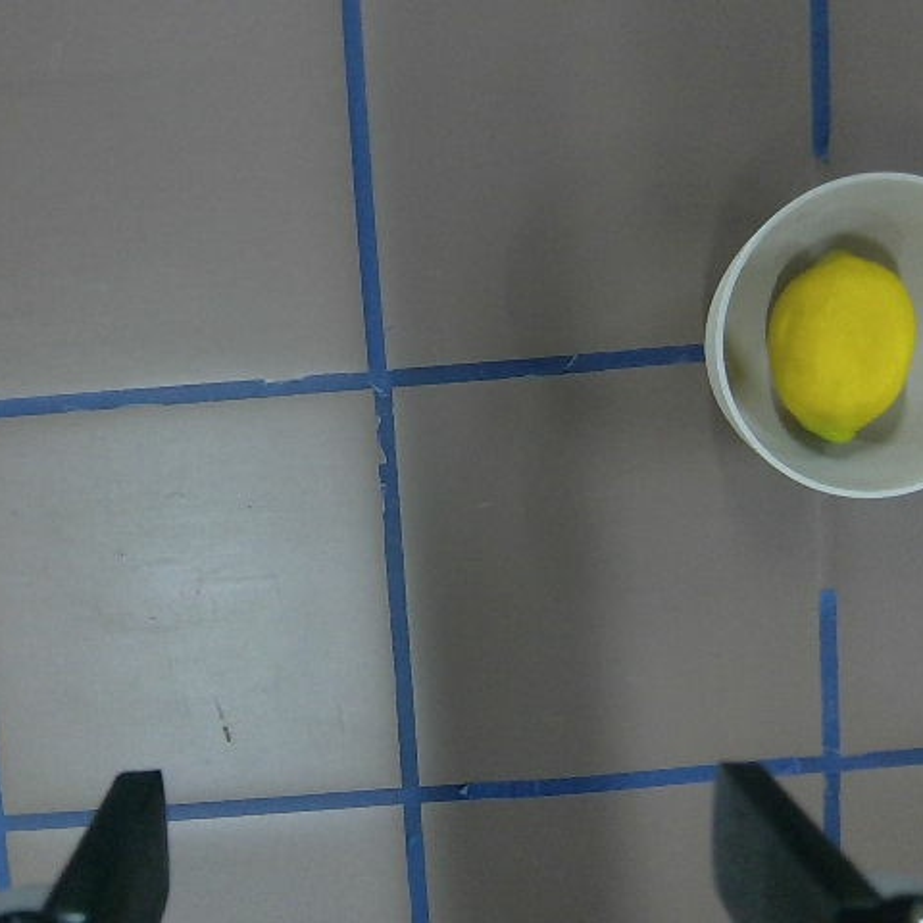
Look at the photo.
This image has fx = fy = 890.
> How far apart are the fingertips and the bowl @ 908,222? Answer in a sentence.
It measures 41.2 centimeters.
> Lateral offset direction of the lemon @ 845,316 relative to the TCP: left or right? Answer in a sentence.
That's right.
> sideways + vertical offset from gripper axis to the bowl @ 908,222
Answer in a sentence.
Move 25.4 centimeters right and 14.7 centimeters up.
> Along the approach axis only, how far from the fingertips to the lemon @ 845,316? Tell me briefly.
The lemon @ 845,316: 27.5 centimeters.
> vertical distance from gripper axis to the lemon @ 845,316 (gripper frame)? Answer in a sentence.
Shift 10.0 centimeters up to line up.
